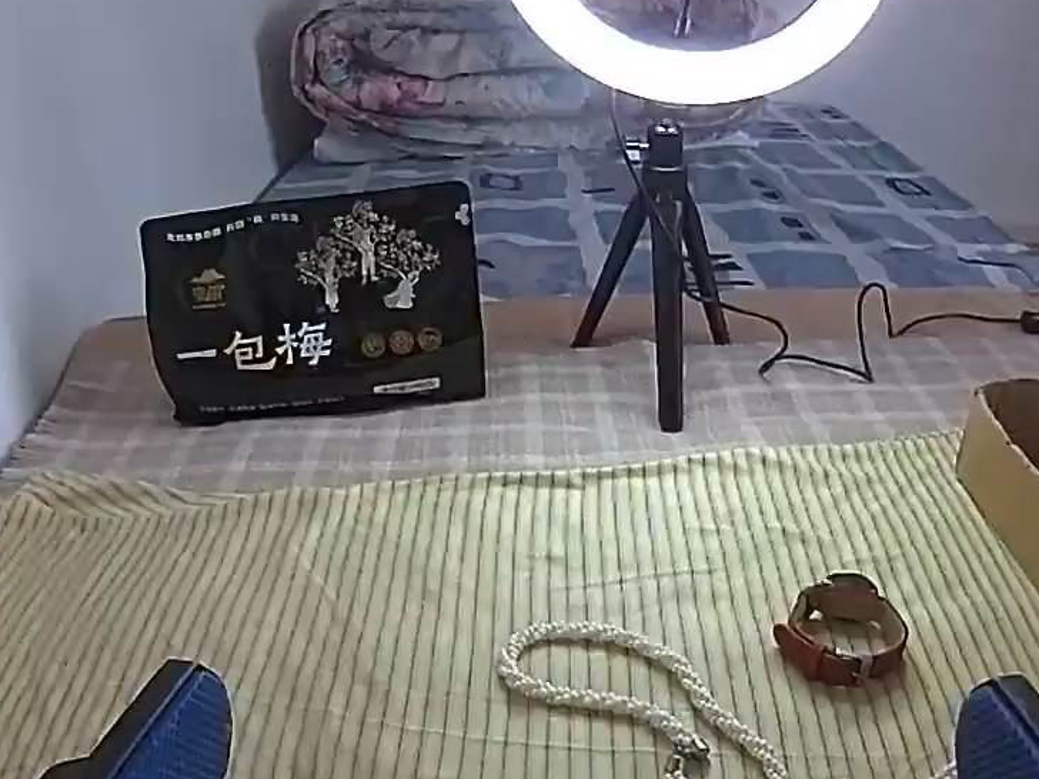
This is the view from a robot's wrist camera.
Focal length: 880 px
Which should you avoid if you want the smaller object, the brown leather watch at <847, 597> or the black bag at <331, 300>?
the black bag
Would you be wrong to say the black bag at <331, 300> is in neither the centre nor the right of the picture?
no
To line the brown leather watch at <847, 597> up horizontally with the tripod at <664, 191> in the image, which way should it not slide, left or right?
right
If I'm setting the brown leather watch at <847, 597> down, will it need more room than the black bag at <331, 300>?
no
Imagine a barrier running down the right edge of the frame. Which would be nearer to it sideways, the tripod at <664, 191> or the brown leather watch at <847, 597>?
the brown leather watch
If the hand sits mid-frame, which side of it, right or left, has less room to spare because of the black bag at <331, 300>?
left
